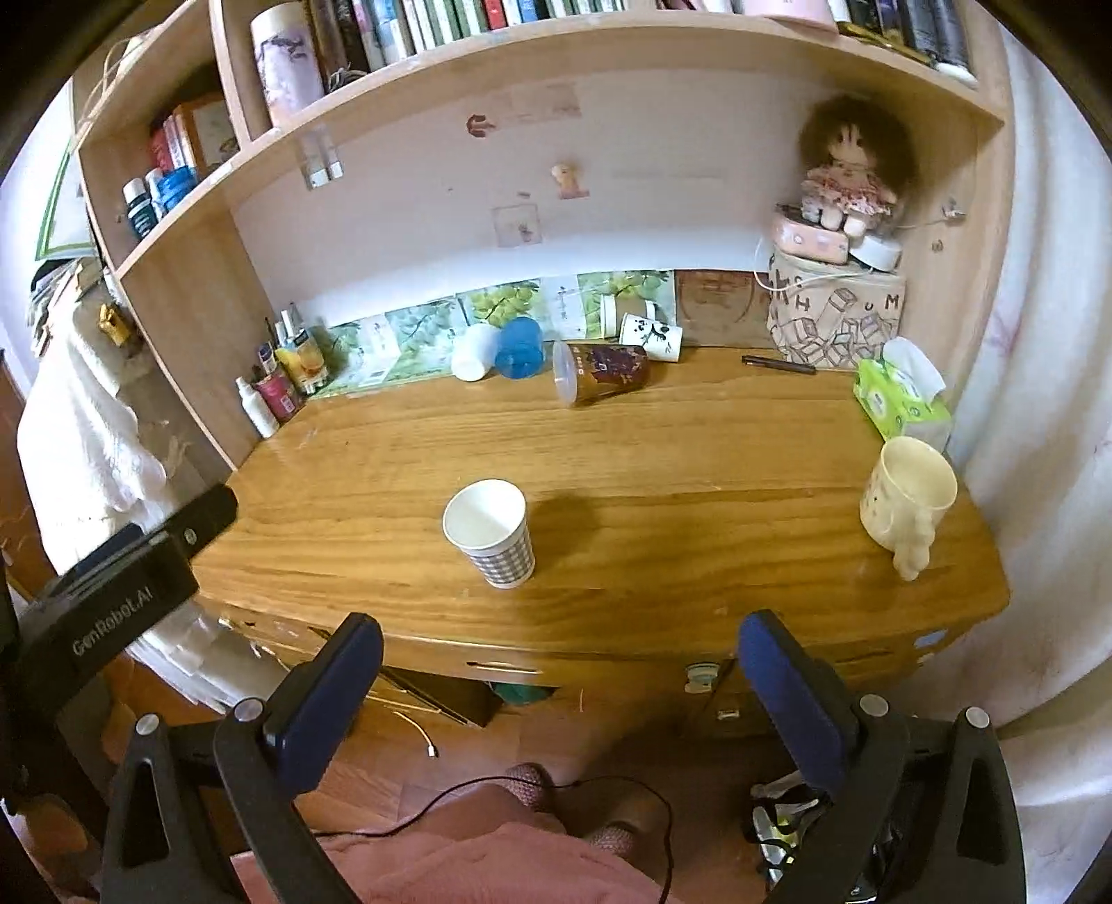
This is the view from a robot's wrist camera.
So in this shot, is the brown cup located at (x=589, y=371) right or left of the cream mug?
Answer: Left
Looking through the camera, how would the tissue pack located at (x=886, y=393) have to move, left/right, up/down and forward/back, to end up at the brown cup located at (x=589, y=371)?
Answer: 0.359 metres left, 0.028 metres up and 0.108 metres forward
With the white cup located at (x=484, y=526) as the goal, is the required motion of the cream mug to the left or to the right in the image?
Answer: Left
Would a finger opening of 0.03 metres be too small for the brown cup located at (x=589, y=371)? Reply YES or NO.
Answer: YES
with the brown cup located at (x=589, y=371) as reference, is the white cup located at (x=484, y=526) up or down in the image
Answer: Down
i need to know: does the brown cup located at (x=589, y=371) go farther from the camera or closer to the camera when it's moved to the cream mug?
Answer: Closer
